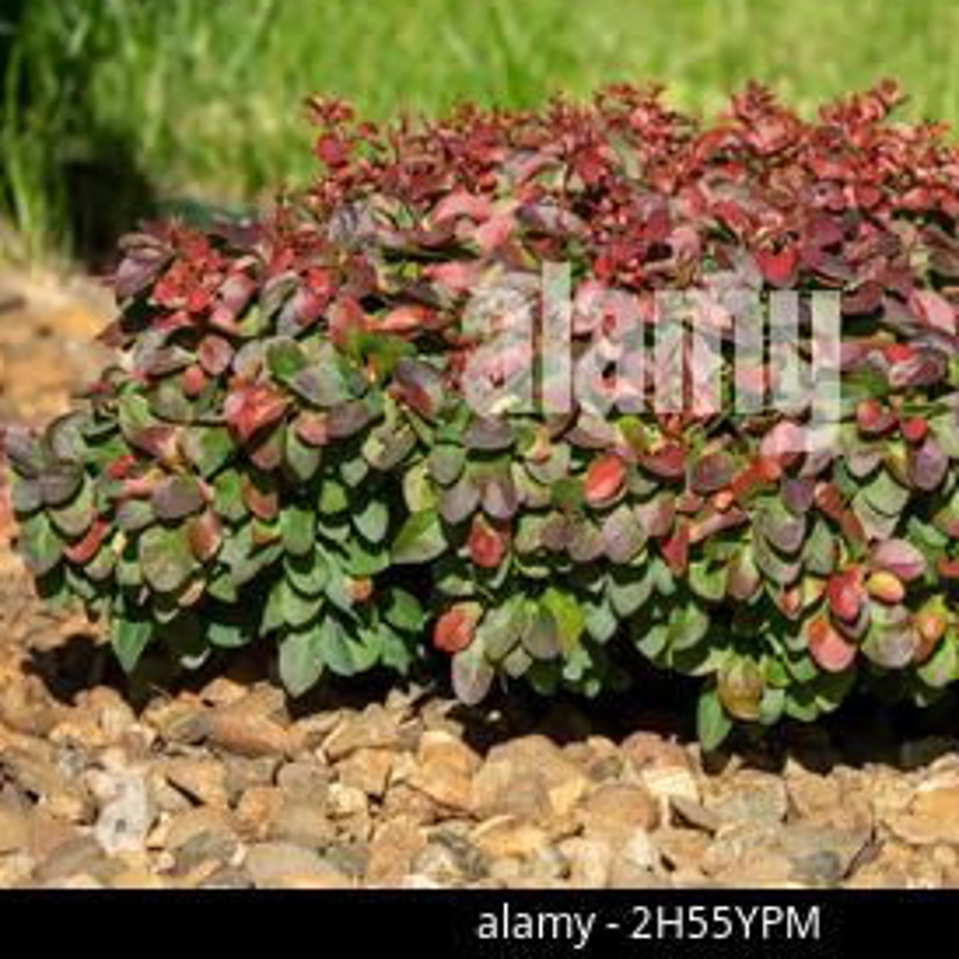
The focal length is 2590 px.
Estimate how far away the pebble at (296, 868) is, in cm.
298.6
